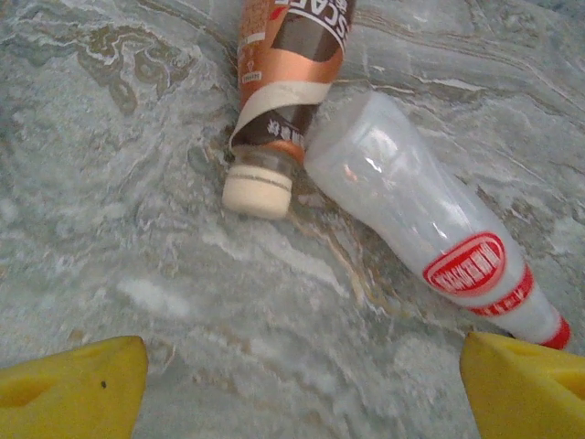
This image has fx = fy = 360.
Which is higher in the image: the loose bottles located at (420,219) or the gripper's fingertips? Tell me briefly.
In the image, the loose bottles located at (420,219) appears higher than the gripper's fingertips.

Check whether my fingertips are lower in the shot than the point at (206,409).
No.

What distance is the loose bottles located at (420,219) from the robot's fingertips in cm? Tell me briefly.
10.5 centimetres.

